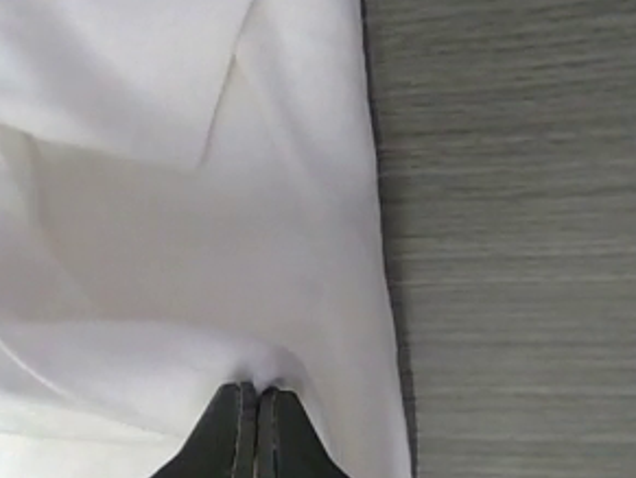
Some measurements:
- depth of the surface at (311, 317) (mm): 229
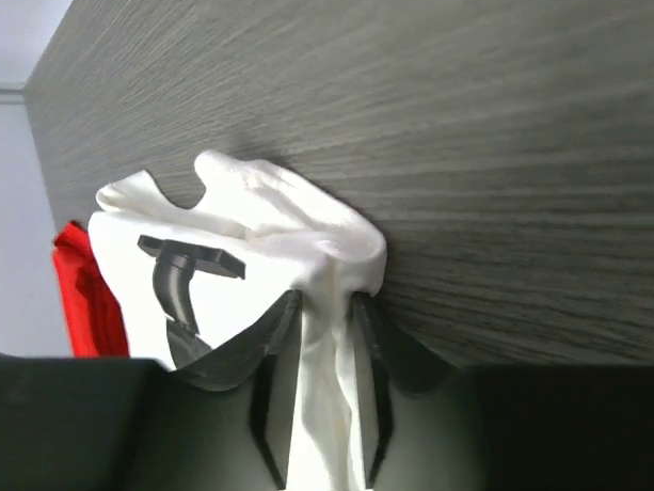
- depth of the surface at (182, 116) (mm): 235
